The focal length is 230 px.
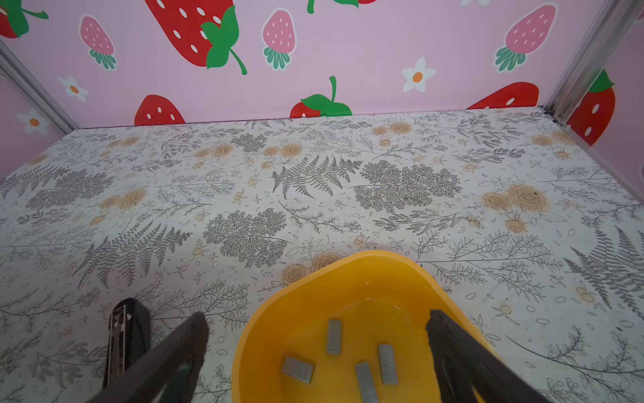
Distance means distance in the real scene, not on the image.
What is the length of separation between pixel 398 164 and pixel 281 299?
0.279 metres

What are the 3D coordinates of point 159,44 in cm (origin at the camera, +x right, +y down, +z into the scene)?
(-34.0, -30.2, 48.2)

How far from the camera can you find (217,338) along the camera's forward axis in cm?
23.2

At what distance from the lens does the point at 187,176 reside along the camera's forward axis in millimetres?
420

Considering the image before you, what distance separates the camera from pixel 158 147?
1.647ft

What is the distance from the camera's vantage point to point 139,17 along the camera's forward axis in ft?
1.488

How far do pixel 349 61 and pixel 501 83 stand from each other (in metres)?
0.304

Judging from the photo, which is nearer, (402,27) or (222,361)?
(222,361)

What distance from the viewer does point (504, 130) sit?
398 mm

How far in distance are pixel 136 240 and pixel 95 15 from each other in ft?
1.526

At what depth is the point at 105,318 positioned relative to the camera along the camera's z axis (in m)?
0.261

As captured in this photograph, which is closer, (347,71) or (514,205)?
(514,205)

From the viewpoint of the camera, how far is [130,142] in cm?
53.0

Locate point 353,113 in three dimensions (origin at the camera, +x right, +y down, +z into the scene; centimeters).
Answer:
(8.1, -18.0, 52.7)

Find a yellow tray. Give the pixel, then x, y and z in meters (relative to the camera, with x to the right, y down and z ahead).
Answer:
(265, 321), at (-0.042, 0.095, 0.182)

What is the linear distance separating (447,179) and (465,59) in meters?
0.252

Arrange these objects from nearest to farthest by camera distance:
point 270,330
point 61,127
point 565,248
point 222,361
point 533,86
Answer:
point 270,330
point 222,361
point 565,248
point 533,86
point 61,127

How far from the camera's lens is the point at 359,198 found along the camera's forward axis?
33.4 cm
